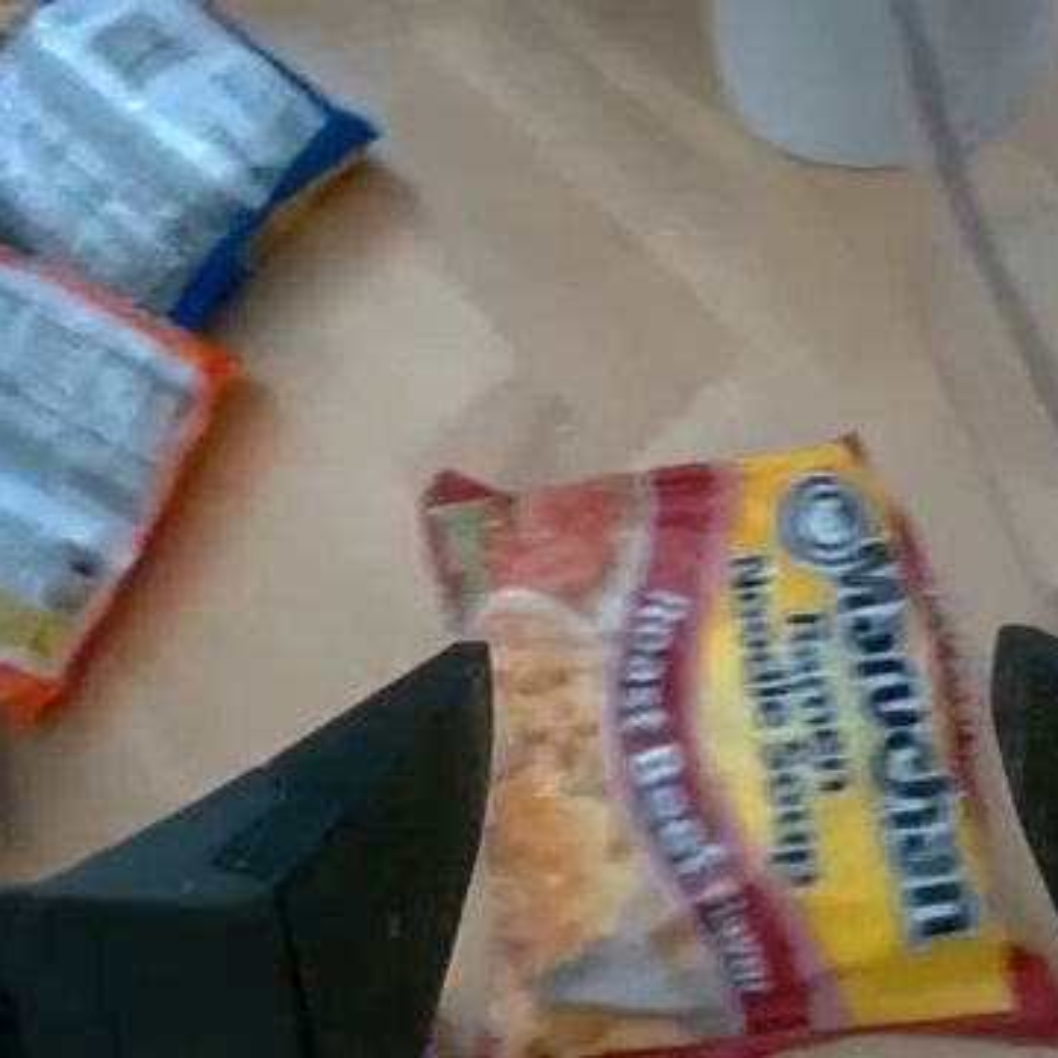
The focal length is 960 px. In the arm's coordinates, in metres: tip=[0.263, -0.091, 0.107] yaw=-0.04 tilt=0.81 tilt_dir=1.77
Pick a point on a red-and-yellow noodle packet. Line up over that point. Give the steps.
Red-and-yellow noodle packet: at (736, 733)
Going straight down, the gripper lands at: (804, 800)
Error right in the image ≈ -0.013 m
Error up in the image ≈ 0.014 m
Image right, in the arm's axes = (cos(yaw), sin(yaw)) = (cos(-0.04), sin(-0.04)) = (0.999, -0.040)
Image up, in the arm's axes = (-sin(yaw), cos(yaw)) = (0.040, 0.999)
Move = error right · image right + error up · image up = -0.013 · (0.999, -0.040) + 0.014 · (0.040, 0.999) = (-0.012, 0.015) m
New position = tip + move = (0.263, -0.091) + (-0.012, 0.015) = (0.251, -0.076) m
Distance to move = √((-0.012)² + 0.015²) = 0.019 m
Already lined up (within 0.02 m)? 0.019 < 0.02, so yes
